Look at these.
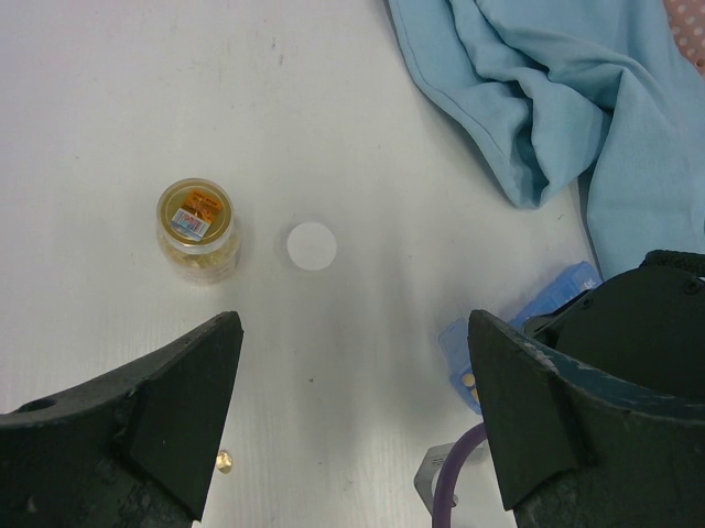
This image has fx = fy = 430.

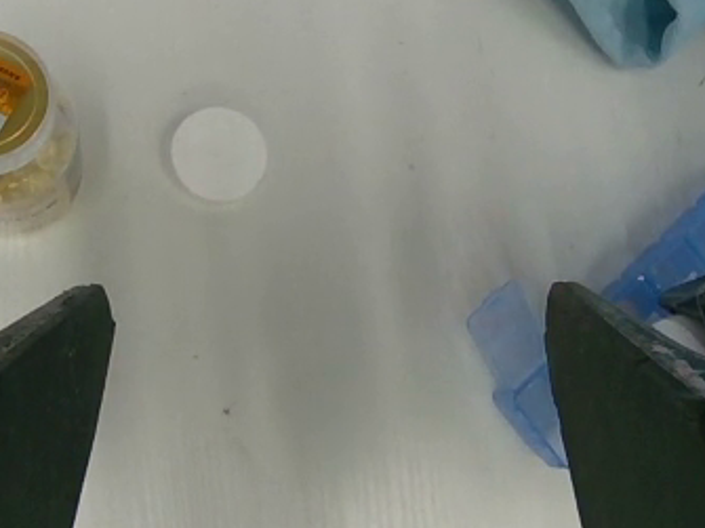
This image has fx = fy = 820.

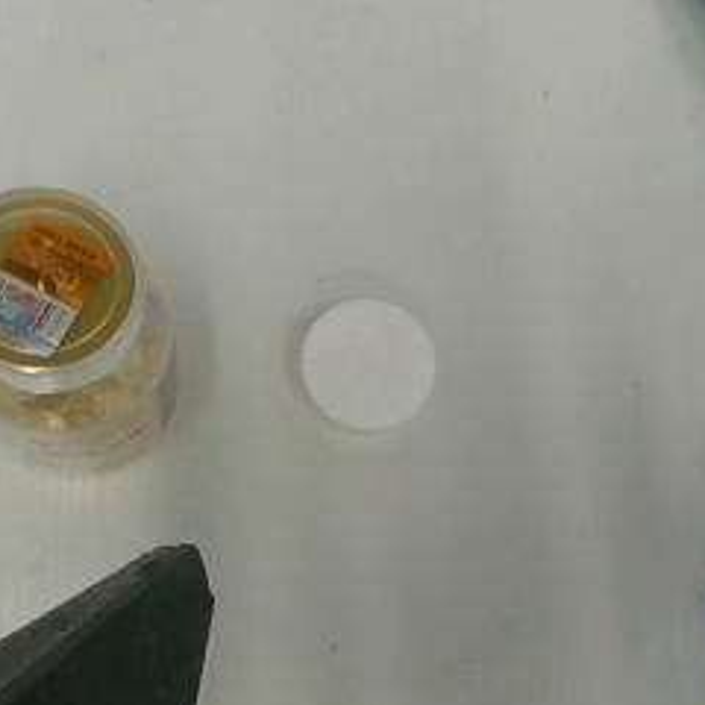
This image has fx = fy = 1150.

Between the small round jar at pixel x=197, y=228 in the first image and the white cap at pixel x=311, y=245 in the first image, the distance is 12.2 cm.
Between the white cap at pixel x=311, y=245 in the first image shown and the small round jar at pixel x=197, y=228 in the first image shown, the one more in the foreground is the small round jar.
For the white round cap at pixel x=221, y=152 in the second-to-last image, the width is 3.9 cm.
